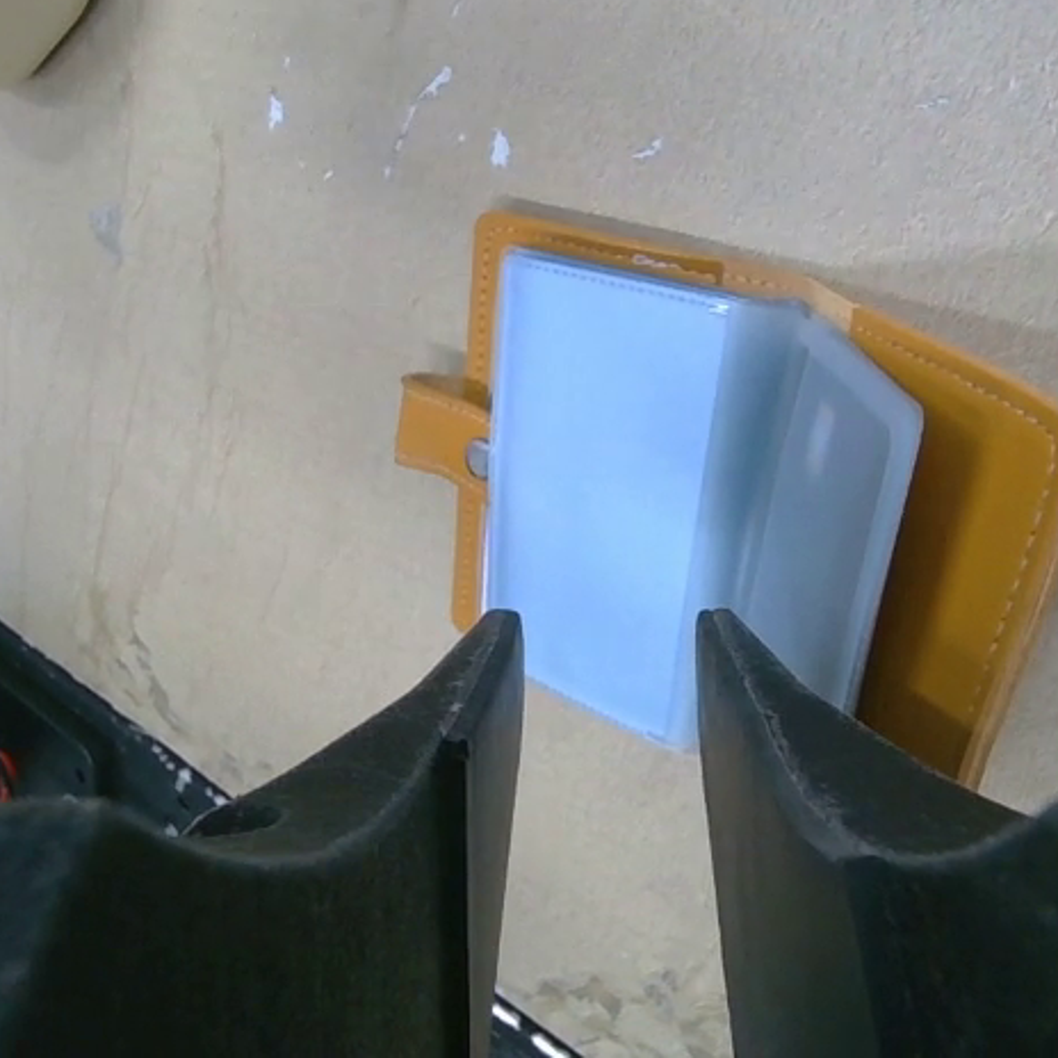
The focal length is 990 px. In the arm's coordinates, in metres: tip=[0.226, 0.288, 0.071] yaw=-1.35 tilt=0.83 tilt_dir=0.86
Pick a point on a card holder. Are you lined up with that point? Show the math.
Card holder: pixel (986, 534)
Where the gripper would land, going straight down: (746, 553)
Gap right in the picture ≈ 0.041 m
Gap up in the picture ≈ 0.007 m
Picture right, in the arm's axes = (cos(yaw), sin(yaw)) = (cos(-1.35), sin(-1.35)) = (0.219, -0.976)
Picture up, in the arm's axes = (-sin(yaw), cos(yaw)) = (0.976, 0.219)
Move = gap right × picture right + gap up × picture up = 0.041 × (0.219, -0.976) + 0.007 × (0.976, 0.219) = (0.016, -0.038) m
Target = tip + move = (0.226, 0.288) + (0.016, -0.038) = (0.242, 0.250) m
Length of the move = √(0.016² + (-0.038)²) = 0.041 m
Lined up (within 0.02 m)? 0.041 ≥ 0.02, so no
